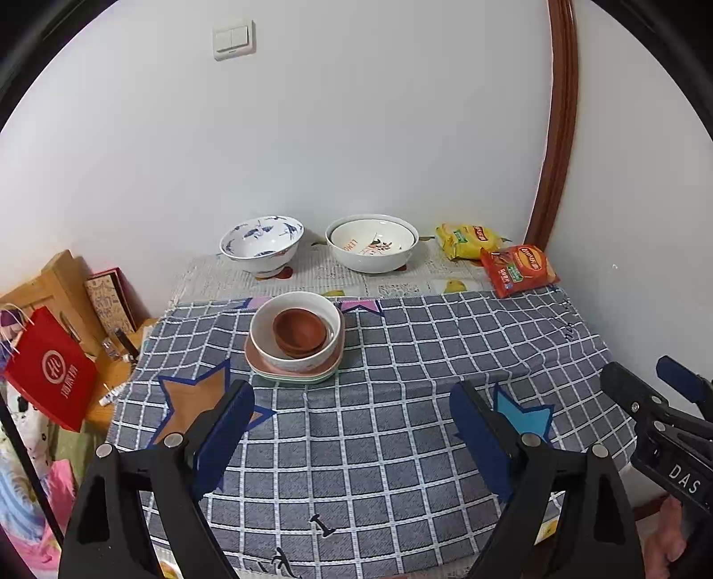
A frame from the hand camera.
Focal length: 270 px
distance from camera to point (372, 459)?
A) 29.0 centimeters
B) 49.3 centimeters
C) 17.0 centimeters
-> A
Depth of point (252, 93) from the viewer?
A) 82.5 centimeters
B) 41.0 centimeters
-> B
What distance is point (362, 536) from the camera at?
A) 22.0 centimeters
B) 39.9 centimeters
-> A
Please determine how far apart point (372, 459) and point (421, 174) are.
A) 152.9 centimeters
B) 95.5 centimeters
C) 244.6 centimeters
D) 59.7 centimeters
-> D
Depth to point (329, 232), please.
A) 57.3 centimeters
B) 30.9 centimeters
C) 16.6 centimeters
-> A
How far is point (362, 536) from point (343, 186)?
A) 14.0 centimeters
B) 64.2 centimeters
C) 137.6 centimeters
D) 30.0 centimeters
-> B
how far point (329, 232) from point (142, 174)
A) 92.7 centimeters
B) 50.7 centimeters
C) 27.8 centimeters
-> B
